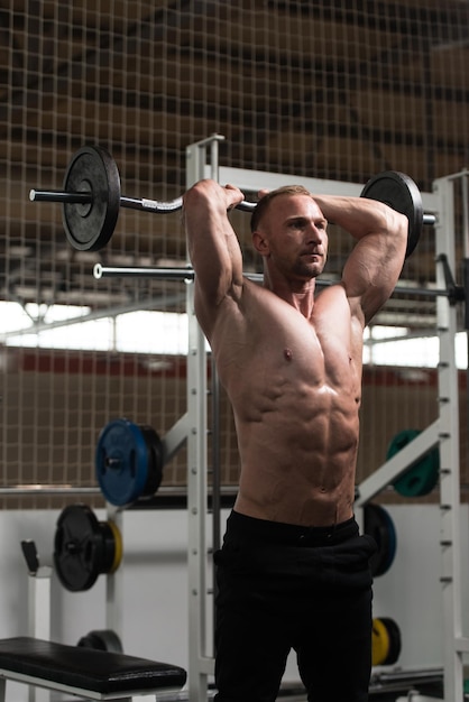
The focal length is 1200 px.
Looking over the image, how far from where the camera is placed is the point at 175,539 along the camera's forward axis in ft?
14.5

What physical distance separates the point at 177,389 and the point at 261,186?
10.0ft

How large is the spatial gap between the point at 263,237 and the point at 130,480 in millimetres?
1955

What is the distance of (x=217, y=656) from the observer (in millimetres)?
2020

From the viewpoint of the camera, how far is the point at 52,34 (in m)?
5.55

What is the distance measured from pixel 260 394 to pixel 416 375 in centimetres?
541

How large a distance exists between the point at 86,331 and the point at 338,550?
486cm

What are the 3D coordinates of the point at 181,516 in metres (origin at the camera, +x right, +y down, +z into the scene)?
(-0.20, 0.61, 4.43)

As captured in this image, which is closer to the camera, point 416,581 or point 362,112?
point 416,581

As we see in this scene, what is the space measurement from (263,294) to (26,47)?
2.97 m

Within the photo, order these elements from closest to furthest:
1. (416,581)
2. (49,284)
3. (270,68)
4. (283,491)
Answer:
(283,491), (416,581), (270,68), (49,284)

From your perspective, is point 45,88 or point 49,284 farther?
point 49,284

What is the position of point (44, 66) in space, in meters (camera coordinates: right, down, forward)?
(-0.89, -1.33, 5.61)

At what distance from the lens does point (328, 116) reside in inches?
263

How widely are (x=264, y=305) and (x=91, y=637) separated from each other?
2166mm

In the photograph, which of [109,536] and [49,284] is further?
[49,284]

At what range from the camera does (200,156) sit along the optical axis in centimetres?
370

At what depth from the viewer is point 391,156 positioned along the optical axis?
293 inches

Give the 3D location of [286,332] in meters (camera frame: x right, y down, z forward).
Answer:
(0.09, -0.03, 2.10)

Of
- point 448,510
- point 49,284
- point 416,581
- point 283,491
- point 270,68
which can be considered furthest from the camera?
point 49,284

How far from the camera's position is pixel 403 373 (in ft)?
23.3

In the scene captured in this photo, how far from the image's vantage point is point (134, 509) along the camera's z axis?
417cm

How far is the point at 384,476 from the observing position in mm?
4195
